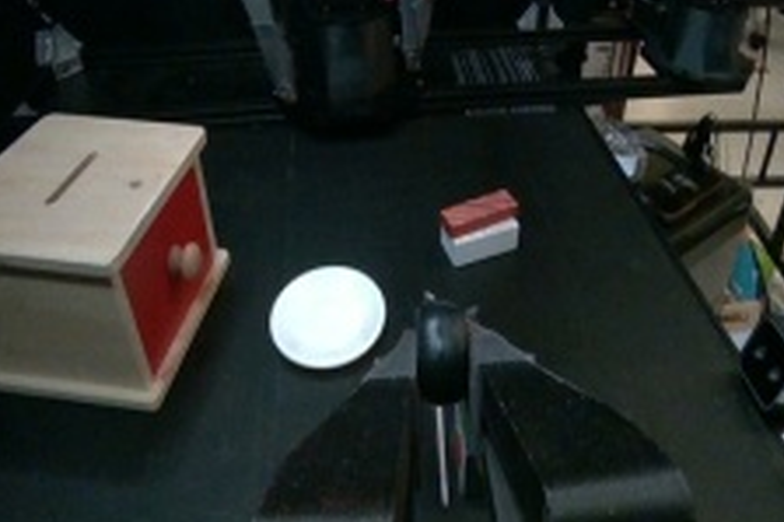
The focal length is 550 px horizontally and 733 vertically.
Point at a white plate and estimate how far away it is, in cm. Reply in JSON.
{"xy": [327, 317], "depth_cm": 47.5}
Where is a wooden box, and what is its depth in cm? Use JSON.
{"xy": [103, 261], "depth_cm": 34.8}
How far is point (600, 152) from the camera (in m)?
0.68
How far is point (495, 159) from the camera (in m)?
0.66
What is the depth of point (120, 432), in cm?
40.1
